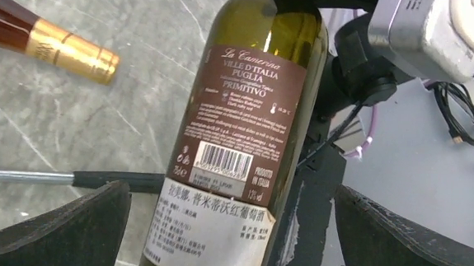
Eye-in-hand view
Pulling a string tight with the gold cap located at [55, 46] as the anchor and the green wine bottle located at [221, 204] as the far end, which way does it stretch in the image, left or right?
right
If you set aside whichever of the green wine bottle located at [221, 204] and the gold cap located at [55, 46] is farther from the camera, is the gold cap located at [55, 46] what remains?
no
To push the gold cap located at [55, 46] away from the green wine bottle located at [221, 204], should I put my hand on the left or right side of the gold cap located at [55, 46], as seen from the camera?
right
